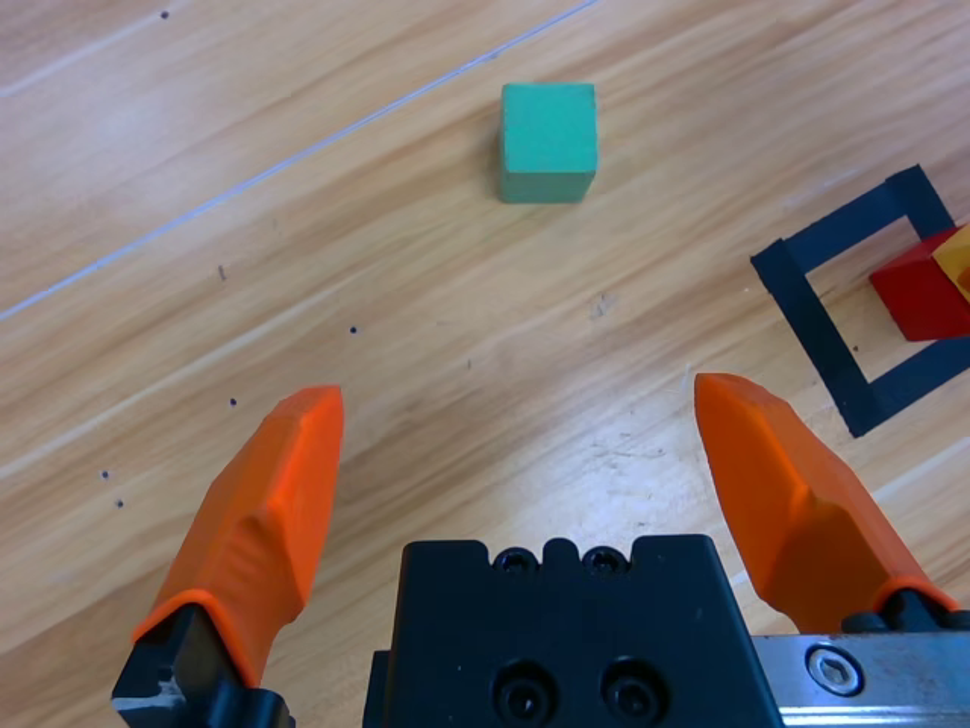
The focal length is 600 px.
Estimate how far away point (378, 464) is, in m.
0.287
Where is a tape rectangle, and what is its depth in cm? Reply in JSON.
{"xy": [804, 313], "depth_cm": 29.6}
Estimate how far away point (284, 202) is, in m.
0.293
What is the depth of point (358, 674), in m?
0.280
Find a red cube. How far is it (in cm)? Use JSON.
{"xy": [917, 288], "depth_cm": 27.4}
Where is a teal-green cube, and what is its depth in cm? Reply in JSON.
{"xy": [549, 141], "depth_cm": 25.6}
